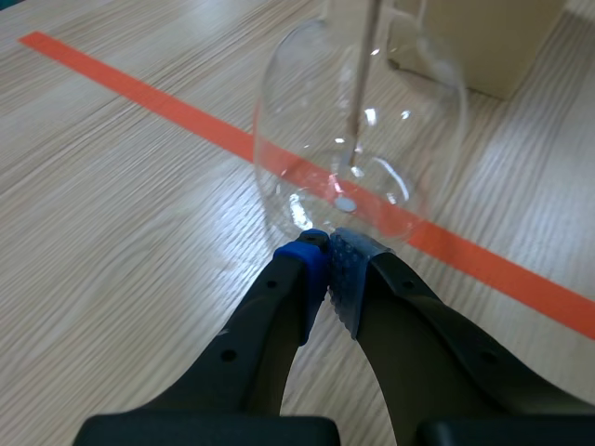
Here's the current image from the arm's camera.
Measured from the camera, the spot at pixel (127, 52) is 28.9 centimetres away.
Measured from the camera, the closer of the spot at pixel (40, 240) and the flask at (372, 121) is the spot at pixel (40, 240).
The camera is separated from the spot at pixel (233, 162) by 22.2 centimetres.
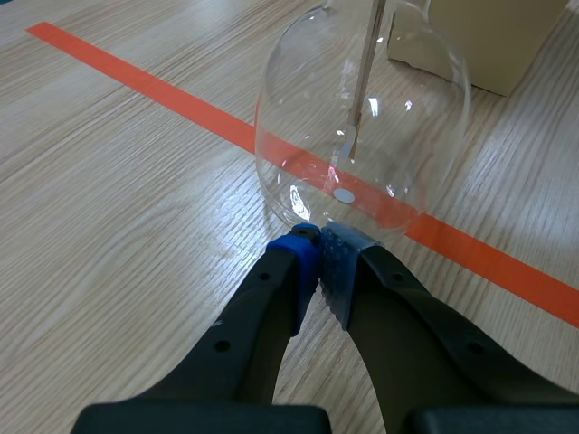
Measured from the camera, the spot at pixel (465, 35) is 24.5 centimetres away.
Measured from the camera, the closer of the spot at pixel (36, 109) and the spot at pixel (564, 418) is the spot at pixel (564, 418).
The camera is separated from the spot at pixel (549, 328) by 16.2 centimetres.
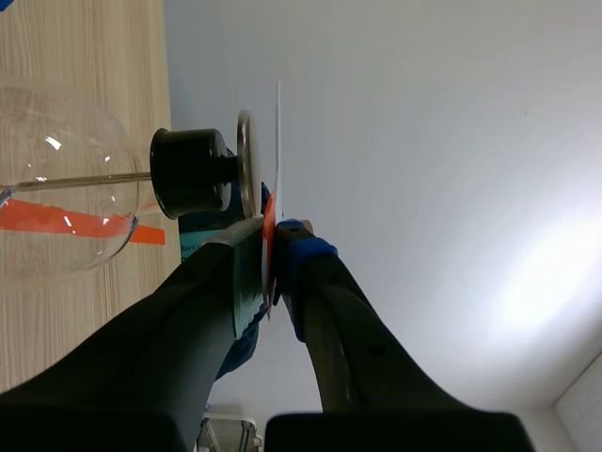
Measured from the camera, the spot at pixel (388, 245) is 126.4 centimetres away.
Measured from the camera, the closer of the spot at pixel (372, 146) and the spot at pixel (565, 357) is the spot at pixel (372, 146).
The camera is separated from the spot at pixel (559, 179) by 113.0 centimetres.
